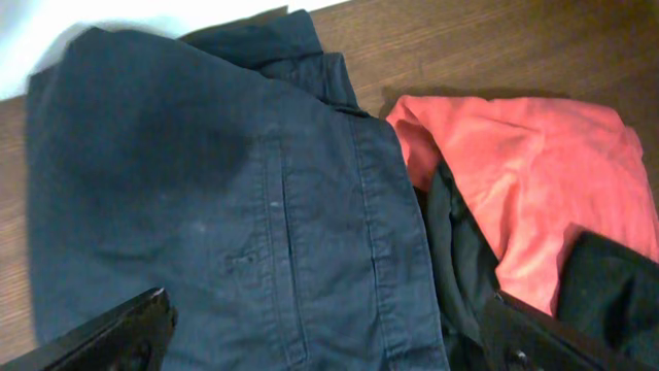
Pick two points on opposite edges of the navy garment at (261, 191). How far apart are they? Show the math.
True size ~ 23.7 cm
Edges: (28, 195), (411, 190)
Size in pixels = sqrt((411 - 28)**2 + (195 - 190)**2) = 383 px
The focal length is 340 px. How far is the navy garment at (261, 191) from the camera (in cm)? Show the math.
Distance = focal length * true size / size in pixels = 340 * 23.7 / 383 = 21.0 cm
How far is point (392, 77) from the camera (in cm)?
28.6
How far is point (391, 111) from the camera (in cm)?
27.3
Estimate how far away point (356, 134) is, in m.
0.239
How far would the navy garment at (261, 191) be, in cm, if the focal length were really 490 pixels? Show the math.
Distance = focal length * true size / size in pixels = 490 * 23.7 / 383 = 30.3 cm
